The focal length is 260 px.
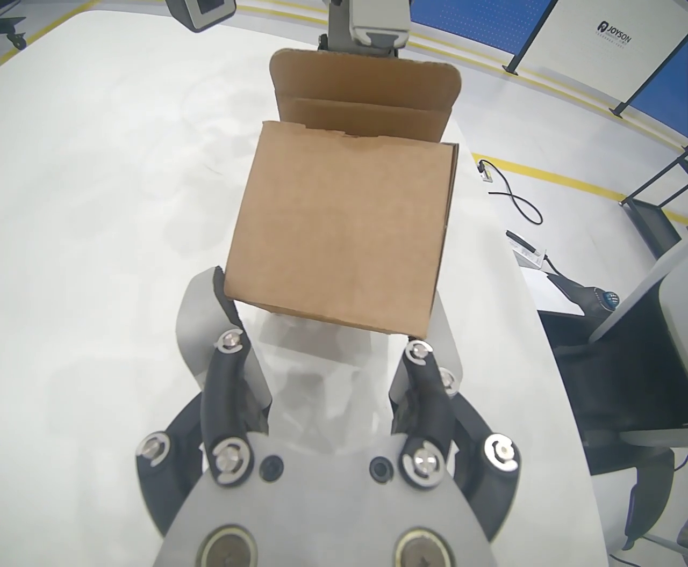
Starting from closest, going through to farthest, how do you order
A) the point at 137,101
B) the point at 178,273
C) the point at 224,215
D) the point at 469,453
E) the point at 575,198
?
the point at 469,453
the point at 178,273
the point at 224,215
the point at 137,101
the point at 575,198

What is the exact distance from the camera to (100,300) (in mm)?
155

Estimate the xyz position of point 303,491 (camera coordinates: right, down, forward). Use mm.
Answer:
(-5, 43, 53)

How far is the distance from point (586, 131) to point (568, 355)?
2.75 m

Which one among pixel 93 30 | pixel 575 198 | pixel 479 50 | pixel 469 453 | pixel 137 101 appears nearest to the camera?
pixel 469 453

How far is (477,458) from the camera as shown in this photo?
67 millimetres

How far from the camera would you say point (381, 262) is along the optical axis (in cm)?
9.6

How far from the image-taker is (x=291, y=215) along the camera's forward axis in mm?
101

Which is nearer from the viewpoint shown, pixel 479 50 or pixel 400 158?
pixel 400 158

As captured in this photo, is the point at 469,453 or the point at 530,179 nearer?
the point at 469,453

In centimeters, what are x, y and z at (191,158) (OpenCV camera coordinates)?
(-12.5, -11.8, 22.8)

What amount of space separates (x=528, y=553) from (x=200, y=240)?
29.5 centimetres

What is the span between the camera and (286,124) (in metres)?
0.11

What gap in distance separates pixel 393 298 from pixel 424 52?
304.1 cm

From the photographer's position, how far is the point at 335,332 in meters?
0.18

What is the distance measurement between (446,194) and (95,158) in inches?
10.96

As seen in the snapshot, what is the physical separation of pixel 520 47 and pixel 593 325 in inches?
123.41

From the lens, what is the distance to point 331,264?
3.80 inches

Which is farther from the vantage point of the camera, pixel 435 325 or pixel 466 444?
pixel 435 325

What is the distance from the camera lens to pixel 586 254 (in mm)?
1241

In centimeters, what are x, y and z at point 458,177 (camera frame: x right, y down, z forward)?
(15.8, -13.5, 30.8)

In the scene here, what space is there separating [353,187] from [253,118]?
0.25 metres

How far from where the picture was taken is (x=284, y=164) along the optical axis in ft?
0.34
